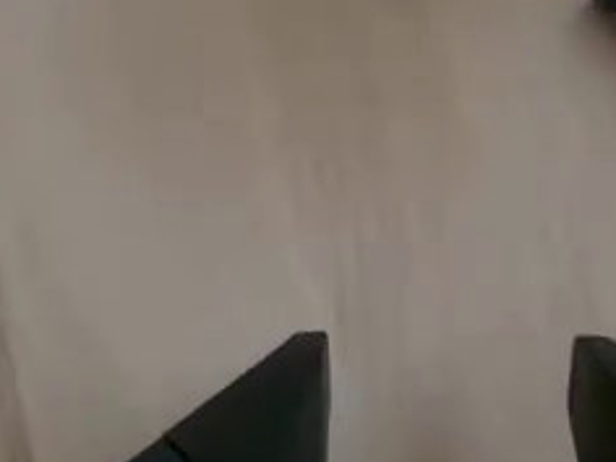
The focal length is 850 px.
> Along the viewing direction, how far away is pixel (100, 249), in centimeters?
Roughly 12.6 cm.
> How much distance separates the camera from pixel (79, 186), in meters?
Roughly 0.129 m.
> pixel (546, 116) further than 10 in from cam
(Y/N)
N
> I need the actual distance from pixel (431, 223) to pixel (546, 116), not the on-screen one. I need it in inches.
Best guess: 1.2 in.
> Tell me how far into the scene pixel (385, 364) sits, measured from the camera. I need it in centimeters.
Pixel (385, 364) sits about 12.8 cm away.
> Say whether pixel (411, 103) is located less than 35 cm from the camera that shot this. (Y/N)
Y
